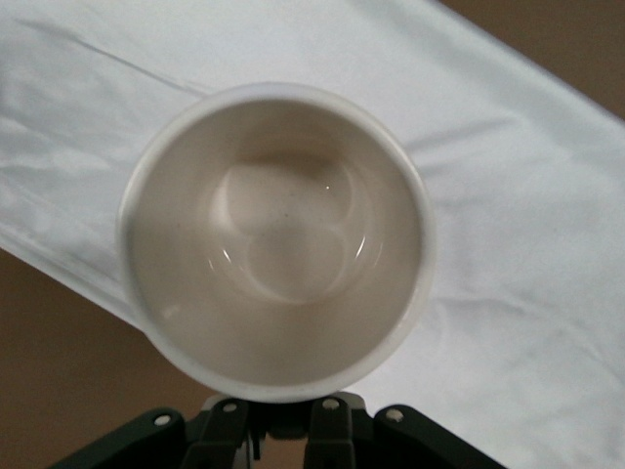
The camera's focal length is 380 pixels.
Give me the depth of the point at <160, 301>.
It's 13.1cm away.
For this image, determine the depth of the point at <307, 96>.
Roughly 12.6cm from the viewpoint.
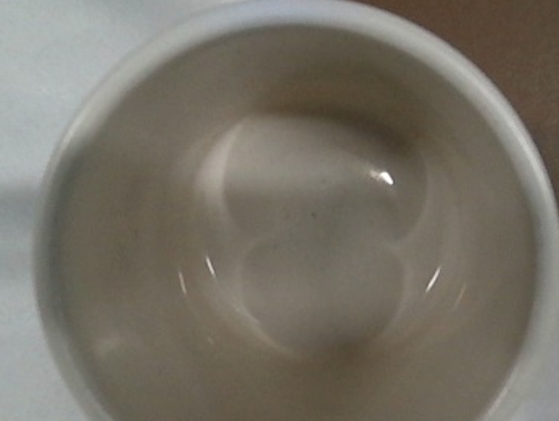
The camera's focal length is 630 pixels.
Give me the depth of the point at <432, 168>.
It's 18.1cm away.
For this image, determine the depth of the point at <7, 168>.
Roughly 25.7cm from the viewpoint.
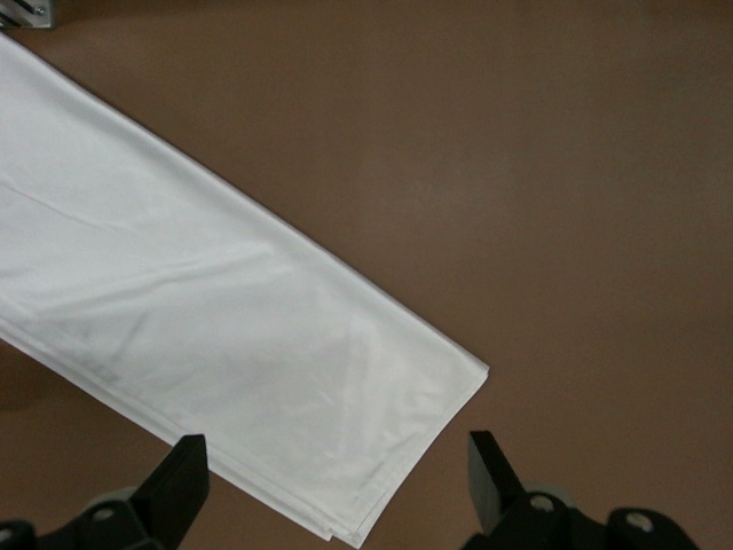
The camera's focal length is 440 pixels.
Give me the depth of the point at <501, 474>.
It's 11.9cm away.
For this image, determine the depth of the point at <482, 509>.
Roughly 13.0cm from the viewpoint.
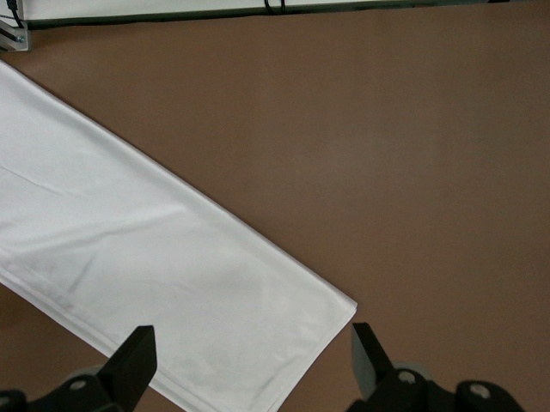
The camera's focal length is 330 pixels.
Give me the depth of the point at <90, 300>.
It's 55.9cm away.
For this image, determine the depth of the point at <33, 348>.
Roughly 57.5cm from the viewpoint.
